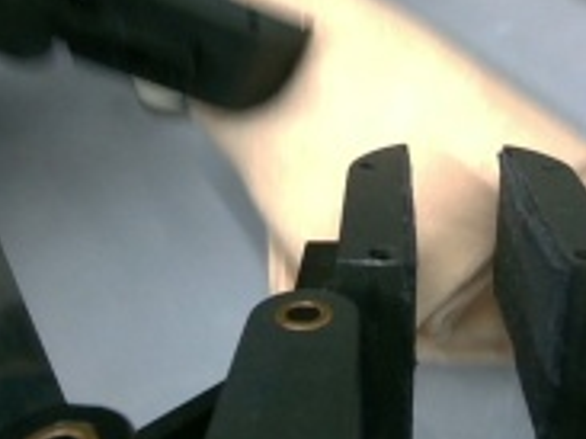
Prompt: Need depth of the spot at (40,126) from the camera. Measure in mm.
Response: 206mm

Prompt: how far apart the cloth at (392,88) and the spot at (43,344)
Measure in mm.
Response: 102mm

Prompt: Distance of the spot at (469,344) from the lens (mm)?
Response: 102mm

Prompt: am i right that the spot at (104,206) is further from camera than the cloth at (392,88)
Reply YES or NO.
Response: YES

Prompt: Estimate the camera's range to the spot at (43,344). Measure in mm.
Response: 165mm

